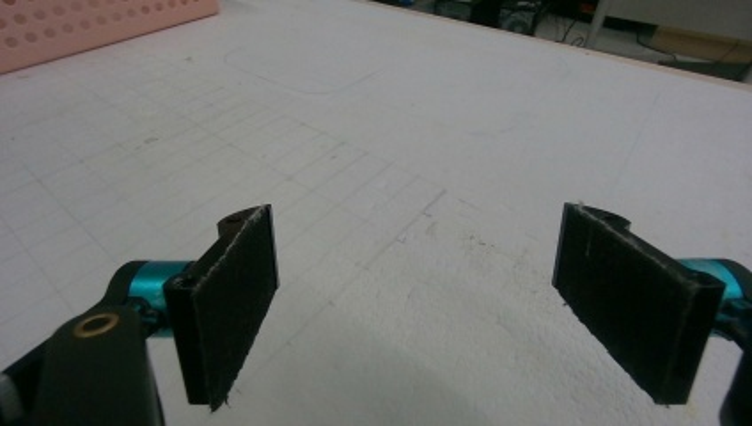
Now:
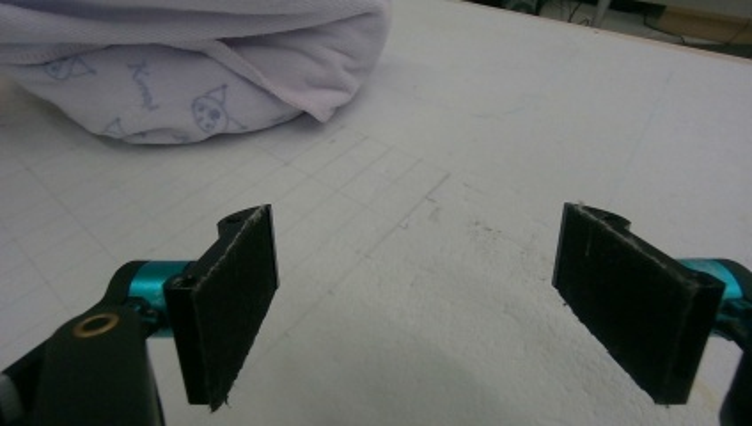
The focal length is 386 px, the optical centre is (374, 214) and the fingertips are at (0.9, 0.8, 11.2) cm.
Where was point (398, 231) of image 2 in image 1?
[396, 245]
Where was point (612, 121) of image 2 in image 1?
[602, 140]
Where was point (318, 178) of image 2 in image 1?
[319, 192]
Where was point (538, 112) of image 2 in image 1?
[530, 131]
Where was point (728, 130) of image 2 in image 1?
[711, 149]
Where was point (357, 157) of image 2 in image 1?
[357, 172]
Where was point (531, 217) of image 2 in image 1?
[523, 232]
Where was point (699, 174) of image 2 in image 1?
[683, 192]
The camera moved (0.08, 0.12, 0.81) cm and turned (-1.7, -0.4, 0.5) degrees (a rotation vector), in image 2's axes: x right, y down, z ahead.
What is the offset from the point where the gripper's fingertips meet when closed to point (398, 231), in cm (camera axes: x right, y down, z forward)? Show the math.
Same point in image 1: (396, 245)
Lens distortion: small
Corrected for the turn = (396, 245) rotated by (1.7, 0.4, -0.5) degrees = (399, 233)
Shift in y = 233 − 231 = 2 px, too small to triangulate
Estimated depth ≈ 18.1 cm
Right of the camera = (x − centre x) × depth / focal length = (398 − 374) × 18.1 / 386 = 1.1 cm
Down from the camera = (y − centre y) × depth / focal length = (231 − 214) × 18.1 / 386 = 0.8 cm
From the fingertips = (right, down, depth) − fingertips = (1.1, 0.8, 18.1) − (0.9, 0.8, 11.2) = (0.2, 0.0, 6.9) cm
Would closing now pinch that exact spot? no
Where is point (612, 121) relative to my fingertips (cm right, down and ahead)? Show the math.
Same point in image 1: (602, 140)
Lens distortion: small
Corrected for the turn = (602, 140) rotated by (1.7, 0.4, -0.5) degrees = (606, 126)
Shift in x = 606 − 612 = -6 px, too small to triangulate
Estimated depth ≈ 24.5 cm
Right of the camera ≈ 15.3 cm
Down from the camera ≈ -5.9 cm
From the fingertips = (right, down, depth) − fingertips = (15.3, -5.9, 24.5) − (0.9, 0.8, 11.2) = (14.4, -6.7, 13.3) cm
Would closing now pinch that exact spot? no
